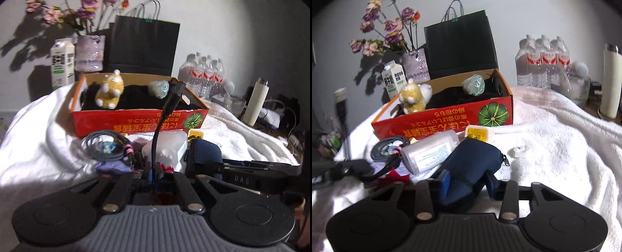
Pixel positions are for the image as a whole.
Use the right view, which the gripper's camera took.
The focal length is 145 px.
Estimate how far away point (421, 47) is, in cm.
53.8
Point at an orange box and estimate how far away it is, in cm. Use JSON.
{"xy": [447, 120], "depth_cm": 27.0}
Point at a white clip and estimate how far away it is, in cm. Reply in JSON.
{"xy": [520, 151], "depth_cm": 20.0}
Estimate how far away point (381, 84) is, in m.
0.723
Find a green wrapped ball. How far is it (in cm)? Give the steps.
Location: (473, 85)
Edge pixels: (464, 91), (484, 80)
Span in pixels = sqrt((484 - 464)^2 + (91 - 80)^2) = 23 px
Real span ≈ 6.1 cm
Depth = focal length * real span / span in pixels = 145 * 6.1 / 23 = 38.5 cm
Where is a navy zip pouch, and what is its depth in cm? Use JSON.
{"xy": [472, 159], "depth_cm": 14.2}
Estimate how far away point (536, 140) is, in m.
0.223
